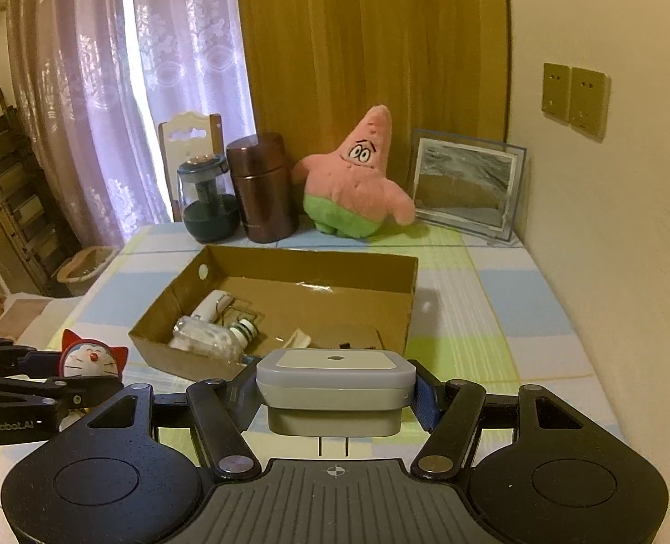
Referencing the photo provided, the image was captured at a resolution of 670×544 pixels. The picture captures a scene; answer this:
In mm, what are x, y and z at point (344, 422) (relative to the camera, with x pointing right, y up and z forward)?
(3, -52, 109)

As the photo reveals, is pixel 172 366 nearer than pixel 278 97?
Yes

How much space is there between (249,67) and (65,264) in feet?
6.575

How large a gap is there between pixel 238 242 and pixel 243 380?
1.903 ft

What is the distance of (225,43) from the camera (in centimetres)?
118.8

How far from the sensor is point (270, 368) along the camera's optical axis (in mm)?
107

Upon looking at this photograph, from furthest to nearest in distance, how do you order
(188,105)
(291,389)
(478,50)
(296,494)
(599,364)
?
(188,105) > (478,50) > (599,364) > (291,389) > (296,494)

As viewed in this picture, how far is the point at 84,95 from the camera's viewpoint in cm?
123.0

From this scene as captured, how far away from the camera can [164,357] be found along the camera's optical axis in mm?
365

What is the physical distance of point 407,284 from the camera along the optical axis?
0.470 metres

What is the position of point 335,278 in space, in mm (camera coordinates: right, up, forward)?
(1, -9, 497)

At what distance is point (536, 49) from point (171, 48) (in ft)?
4.840

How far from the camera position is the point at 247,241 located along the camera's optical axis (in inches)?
25.65

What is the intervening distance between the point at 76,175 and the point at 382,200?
1912mm

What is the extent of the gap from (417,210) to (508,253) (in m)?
0.190

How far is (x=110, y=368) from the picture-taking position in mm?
172

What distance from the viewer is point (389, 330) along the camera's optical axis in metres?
0.427

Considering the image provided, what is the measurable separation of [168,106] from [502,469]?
5.660ft

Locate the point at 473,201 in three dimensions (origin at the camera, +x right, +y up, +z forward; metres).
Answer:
(0.250, 0.129, 0.571)

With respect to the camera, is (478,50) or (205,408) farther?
(478,50)

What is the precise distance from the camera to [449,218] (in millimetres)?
606

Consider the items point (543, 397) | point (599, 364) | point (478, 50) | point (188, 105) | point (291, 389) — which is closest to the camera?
point (543, 397)

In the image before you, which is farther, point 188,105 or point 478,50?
point 188,105
